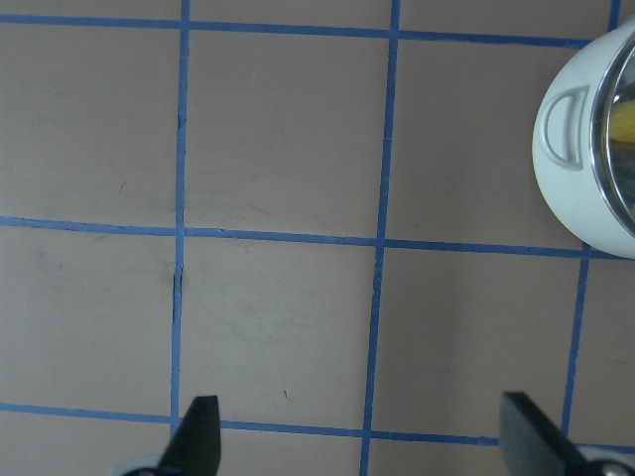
Distance from the fingertips to the pot at (570, 170): 35.9 centimeters.
